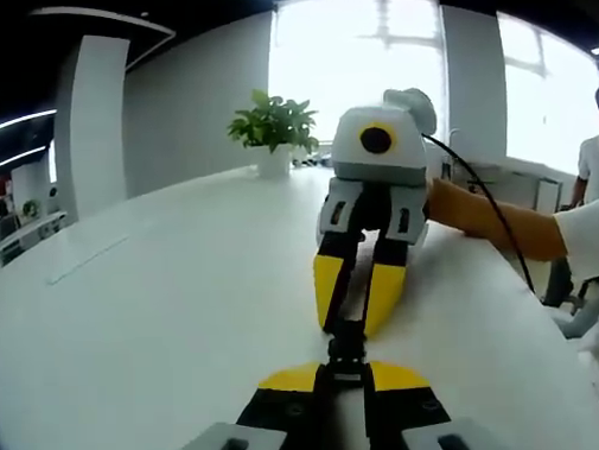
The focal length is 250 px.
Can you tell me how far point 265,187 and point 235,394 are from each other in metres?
0.642

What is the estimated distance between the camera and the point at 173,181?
8.949 ft

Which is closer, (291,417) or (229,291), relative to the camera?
(291,417)

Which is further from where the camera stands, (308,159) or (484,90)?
(484,90)

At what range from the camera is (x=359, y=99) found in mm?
2114

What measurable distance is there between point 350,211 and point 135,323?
0.198m

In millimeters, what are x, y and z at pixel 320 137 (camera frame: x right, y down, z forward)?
(188, -858, 2348)

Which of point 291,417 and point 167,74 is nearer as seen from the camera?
point 291,417

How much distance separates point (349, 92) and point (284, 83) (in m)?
0.675

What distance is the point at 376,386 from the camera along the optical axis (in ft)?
0.252

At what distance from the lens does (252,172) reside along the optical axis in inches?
46.54

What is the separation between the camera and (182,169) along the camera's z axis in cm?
266.3

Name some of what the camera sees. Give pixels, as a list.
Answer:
- white bench [123, 341]

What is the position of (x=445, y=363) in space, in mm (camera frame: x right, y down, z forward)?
(80, 77, 107)

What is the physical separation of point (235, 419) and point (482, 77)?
271.4 centimetres

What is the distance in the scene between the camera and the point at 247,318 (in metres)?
0.167

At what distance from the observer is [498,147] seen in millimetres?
1744

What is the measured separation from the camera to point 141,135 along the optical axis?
262.3 centimetres
